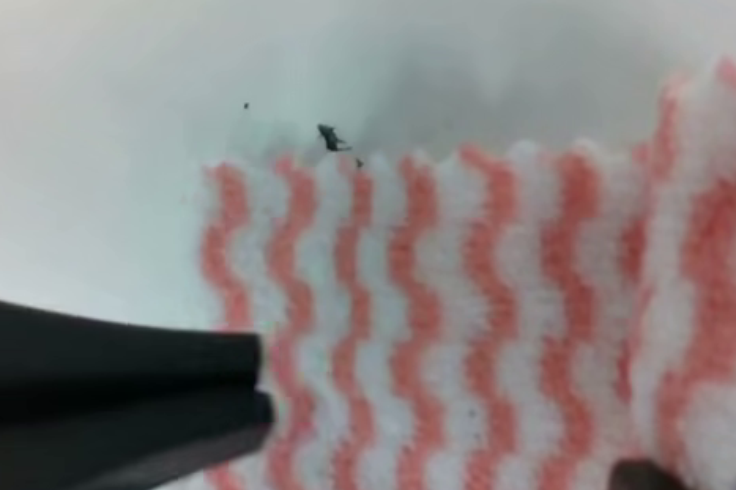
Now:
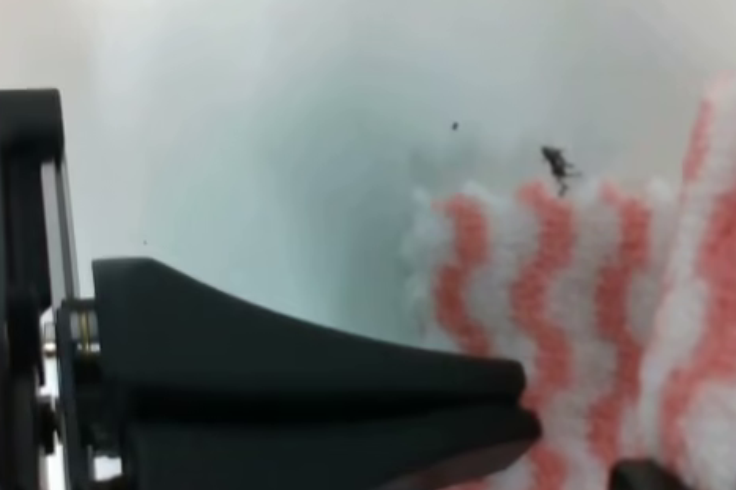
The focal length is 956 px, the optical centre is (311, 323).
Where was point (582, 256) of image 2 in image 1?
[330, 220]
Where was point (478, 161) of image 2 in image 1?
[265, 137]
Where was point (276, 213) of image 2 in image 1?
[90, 185]
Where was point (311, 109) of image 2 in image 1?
[118, 89]
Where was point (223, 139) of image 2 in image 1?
[39, 117]
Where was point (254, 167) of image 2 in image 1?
[69, 143]
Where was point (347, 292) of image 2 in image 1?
[157, 257]
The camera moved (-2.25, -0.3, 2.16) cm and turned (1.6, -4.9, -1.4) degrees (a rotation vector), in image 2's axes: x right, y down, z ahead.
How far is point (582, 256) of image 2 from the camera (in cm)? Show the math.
Same point in image 1: (330, 220)
Lens distortion: small
With the camera's turn undone = (330, 220) rotated by (-1.6, 4.9, 1.4) degrees = (414, 248)
Shift in x = 414 - 582 = -168 px
Pixels from centre = 414 - 311 = 103 px
Depth = (focal length · move right - pixels from centre · move ahead) / shift = (956 · (-2.25) - 103 · 2.16) / (-168) = (-2151 - 222.48) / (-168) = -2373.48 / (-168) = 14.1 cm
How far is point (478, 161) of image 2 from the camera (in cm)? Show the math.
Same point in image 1: (265, 137)
Lens distortion: small
With the camera's turn undone = (265, 137) rotated by (-1.6, 4.9, 1.4) degrees = (351, 165)
Shift in x = 351 - 478 = -127 px
Pixels from centre = 351 - 311 = 40 px
Depth = (focal length · move right - pixels from centre · move ahead) / shift = (956 · (-2.25) - 40 · 2.16) / (-127) = (-2151 - 86.4) / (-127) = -2237.4 / (-127) = 17.6 cm
